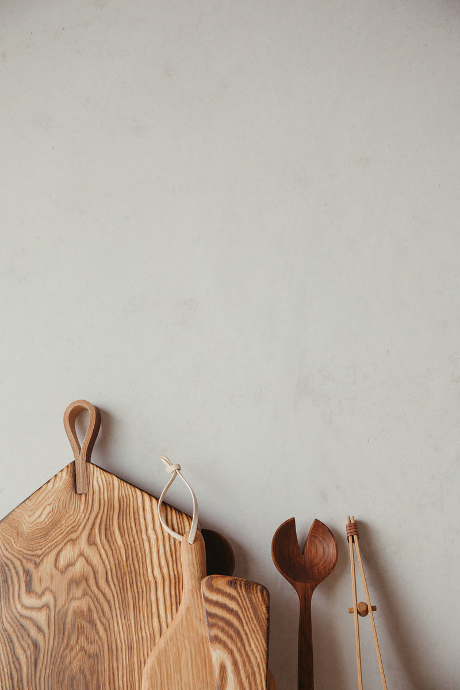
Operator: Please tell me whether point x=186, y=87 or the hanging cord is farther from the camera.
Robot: Point x=186, y=87.
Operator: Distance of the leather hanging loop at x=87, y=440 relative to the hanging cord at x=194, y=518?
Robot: 15.4 cm.
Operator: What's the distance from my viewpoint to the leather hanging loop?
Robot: 59.4 cm.
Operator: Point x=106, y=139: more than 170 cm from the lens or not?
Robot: No.
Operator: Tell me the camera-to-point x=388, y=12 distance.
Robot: 66.2 cm.
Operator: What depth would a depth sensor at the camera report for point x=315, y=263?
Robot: 63.1 cm.
